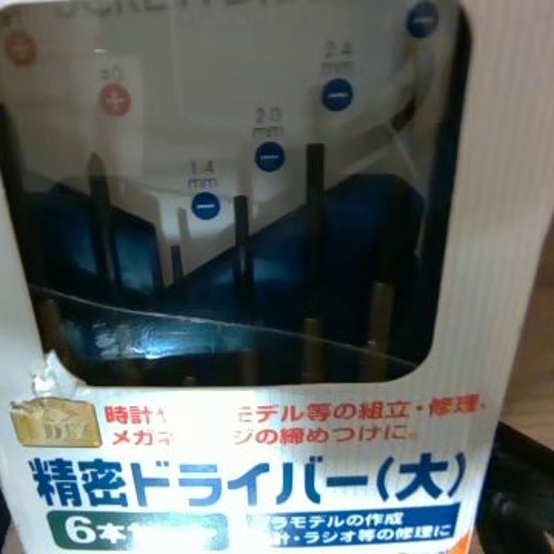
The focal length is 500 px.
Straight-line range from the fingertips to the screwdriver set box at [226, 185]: 0.054 meters.
